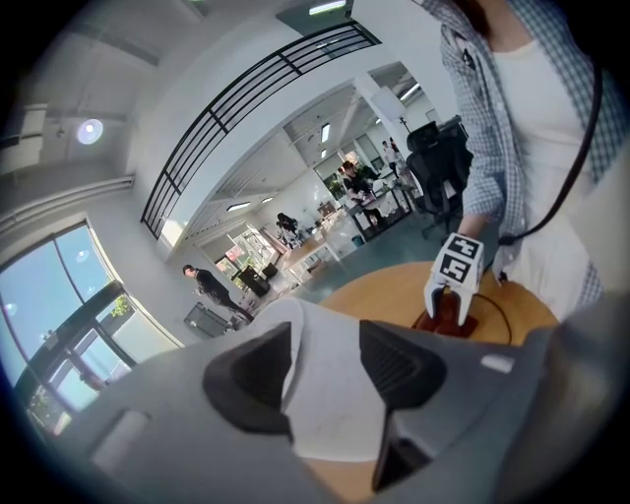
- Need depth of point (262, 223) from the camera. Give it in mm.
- about 5332 mm
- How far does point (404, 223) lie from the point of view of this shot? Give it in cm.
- about 220.5 cm
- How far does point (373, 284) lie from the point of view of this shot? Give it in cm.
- about 62.7 cm
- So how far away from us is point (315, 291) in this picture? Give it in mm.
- about 2383 mm
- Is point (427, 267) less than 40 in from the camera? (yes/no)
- yes
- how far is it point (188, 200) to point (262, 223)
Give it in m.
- about 3.314 m
